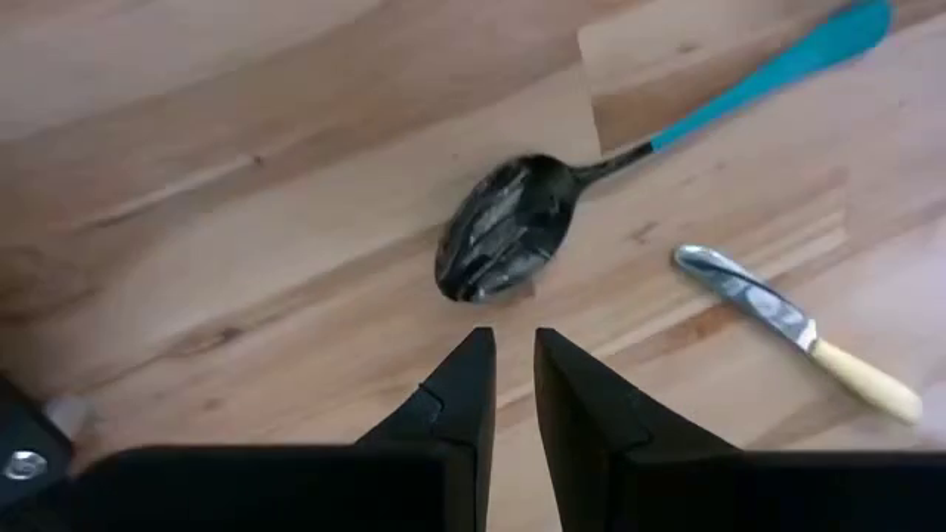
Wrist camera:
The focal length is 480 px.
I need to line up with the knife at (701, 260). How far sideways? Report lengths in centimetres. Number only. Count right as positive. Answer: 9
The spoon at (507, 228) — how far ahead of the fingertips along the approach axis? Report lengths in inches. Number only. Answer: 2
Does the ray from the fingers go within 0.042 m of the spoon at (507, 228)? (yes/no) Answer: yes
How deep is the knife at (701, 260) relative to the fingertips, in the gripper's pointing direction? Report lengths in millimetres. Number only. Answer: 98
